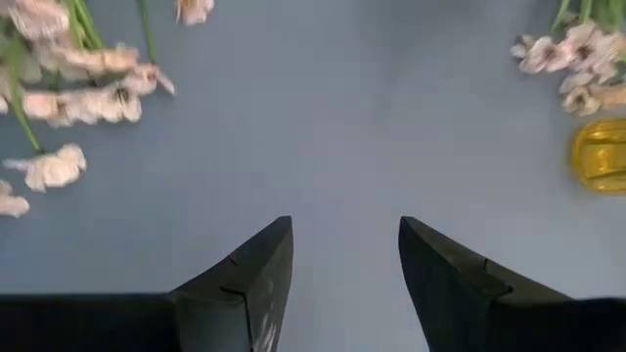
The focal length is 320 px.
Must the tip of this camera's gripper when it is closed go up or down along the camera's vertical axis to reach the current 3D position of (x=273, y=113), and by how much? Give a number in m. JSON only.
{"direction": "up", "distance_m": 0.062}

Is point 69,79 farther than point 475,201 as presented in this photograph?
No

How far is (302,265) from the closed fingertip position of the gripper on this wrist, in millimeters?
108

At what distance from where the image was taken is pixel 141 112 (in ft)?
0.63

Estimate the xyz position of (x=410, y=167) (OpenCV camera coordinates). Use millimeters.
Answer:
(67, -8, 232)

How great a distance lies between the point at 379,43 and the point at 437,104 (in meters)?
0.06

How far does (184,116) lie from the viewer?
0.20 meters

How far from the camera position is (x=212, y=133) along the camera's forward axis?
201mm

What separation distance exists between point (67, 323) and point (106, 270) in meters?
0.18

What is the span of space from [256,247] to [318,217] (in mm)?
136

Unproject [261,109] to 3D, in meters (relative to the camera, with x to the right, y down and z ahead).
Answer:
(-0.038, -0.046, 0.209)

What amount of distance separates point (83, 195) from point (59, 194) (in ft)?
0.04

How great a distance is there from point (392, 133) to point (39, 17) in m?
0.21

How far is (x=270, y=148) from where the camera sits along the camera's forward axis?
0.21 metres

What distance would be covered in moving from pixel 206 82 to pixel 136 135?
54mm

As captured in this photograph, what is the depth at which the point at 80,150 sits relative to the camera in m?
0.18

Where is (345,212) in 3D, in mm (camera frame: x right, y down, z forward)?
(18, 23, 218)

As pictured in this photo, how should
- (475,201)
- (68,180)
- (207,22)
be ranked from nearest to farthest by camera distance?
(68,180), (207,22), (475,201)

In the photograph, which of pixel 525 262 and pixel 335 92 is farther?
pixel 525 262

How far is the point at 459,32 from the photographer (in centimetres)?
25.0

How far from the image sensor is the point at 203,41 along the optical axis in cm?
20.3

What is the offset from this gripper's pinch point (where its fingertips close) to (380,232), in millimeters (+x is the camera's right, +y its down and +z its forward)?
(33, 19, 113)

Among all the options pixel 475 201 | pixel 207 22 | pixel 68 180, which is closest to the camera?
pixel 68 180

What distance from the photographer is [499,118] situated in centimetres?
25.4

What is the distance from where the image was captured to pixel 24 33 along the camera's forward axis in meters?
0.15

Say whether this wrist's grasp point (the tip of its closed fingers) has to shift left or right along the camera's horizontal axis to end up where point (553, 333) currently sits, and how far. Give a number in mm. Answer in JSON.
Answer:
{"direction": "right", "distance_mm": 23}

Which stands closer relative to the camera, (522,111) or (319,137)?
(319,137)
